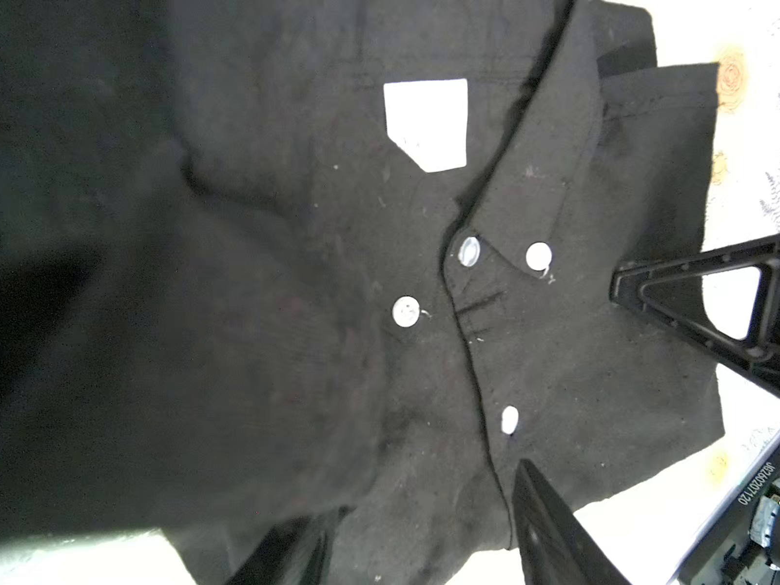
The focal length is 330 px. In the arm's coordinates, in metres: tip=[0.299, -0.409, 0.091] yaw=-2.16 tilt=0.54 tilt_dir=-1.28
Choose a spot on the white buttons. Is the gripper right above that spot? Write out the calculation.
White buttons: pixel (405, 311)
Going straight down, the gripper lands at: (386, 418)
Offset right in the picture ≈ 0.009 m
Offset up in the picture ≈ 0.039 m
Picture right, in the arm's axes = (cos(yaw), sin(yaw)) = (cos(-2.16), sin(-2.16)) = (-0.556, -0.831)
Picture up, in the arm's axes = (-sin(yaw), cos(yaw)) = (0.831, -0.556)
Move = offset right · picture right + offset up · picture up = 0.009 · (-0.556, -0.831) + 0.039 · (0.831, -0.556) = (0.027, -0.029) m
Goal = tip + move = (0.299, -0.409) + (0.027, -0.029) = (0.326, -0.438) m
Length of the move = √(0.027² + (-0.029)²) = 0.040 m
Lined up (within 0.02 m)? 0.040 ≥ 0.02, so no
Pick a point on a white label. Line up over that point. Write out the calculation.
White label: pixel (427, 124)
Going straight down, the gripper lands at: (386, 418)
Offset right in the picture ≈ 0.016 m
Offset up in the picture ≈ 0.107 m
Picture right, in the arm's axes = (cos(yaw), sin(yaw)) = (cos(-2.16), sin(-2.16)) = (-0.556, -0.831)
Picture up, in the arm's axes = (-sin(yaw), cos(yaw)) = (0.831, -0.556)
Move = offset right · picture right + offset up · picture up = 0.016 · (-0.556, -0.831) + 0.107 · (0.831, -0.556) = (0.080, -0.073) m
Goal = tip + move = (0.299, -0.409) + (0.080, -0.073) = (0.379, -0.482) m
Length of the move = √(0.080² + (-0.073)²) = 0.108 m
Lined up before the move (within 0.02 m)? 0.108 ≥ 0.02, so no
